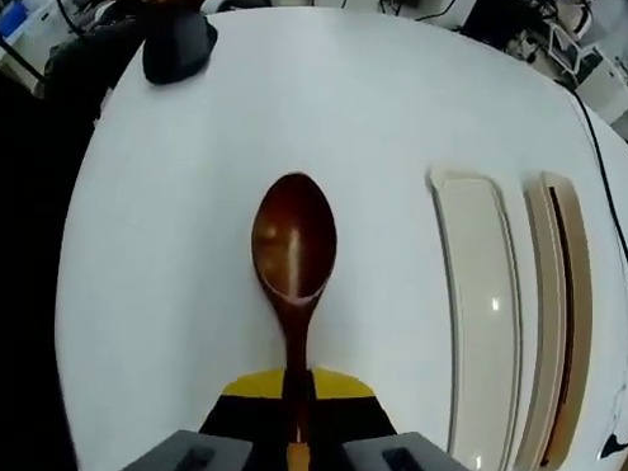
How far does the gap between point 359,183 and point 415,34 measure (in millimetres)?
203

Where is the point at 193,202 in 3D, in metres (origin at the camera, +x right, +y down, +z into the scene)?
(-0.067, -0.019, 0.139)

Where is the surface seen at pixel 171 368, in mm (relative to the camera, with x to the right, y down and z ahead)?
(-73, 69, 113)

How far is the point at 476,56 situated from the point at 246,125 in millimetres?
264

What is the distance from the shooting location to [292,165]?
0.487ft

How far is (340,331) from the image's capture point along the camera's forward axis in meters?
0.12

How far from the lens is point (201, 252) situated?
0.13 meters

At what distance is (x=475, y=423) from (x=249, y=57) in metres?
0.30

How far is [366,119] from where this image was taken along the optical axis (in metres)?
0.16

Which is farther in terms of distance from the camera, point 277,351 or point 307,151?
point 307,151

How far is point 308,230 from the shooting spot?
130 mm

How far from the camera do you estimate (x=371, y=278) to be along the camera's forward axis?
0.13m

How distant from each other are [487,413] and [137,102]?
0.33m

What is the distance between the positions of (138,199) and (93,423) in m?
0.15

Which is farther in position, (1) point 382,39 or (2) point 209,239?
(1) point 382,39

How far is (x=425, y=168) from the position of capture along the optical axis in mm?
154

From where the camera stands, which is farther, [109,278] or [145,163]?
[145,163]

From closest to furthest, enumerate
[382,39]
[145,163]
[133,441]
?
[133,441] < [145,163] < [382,39]

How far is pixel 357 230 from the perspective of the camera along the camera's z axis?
14.0 cm

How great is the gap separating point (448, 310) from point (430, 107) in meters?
0.14

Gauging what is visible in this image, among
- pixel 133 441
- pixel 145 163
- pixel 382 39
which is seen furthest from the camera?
pixel 382 39

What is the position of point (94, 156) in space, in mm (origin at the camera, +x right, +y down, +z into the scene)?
(-163, -63, 146)

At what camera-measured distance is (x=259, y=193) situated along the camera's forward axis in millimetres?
143
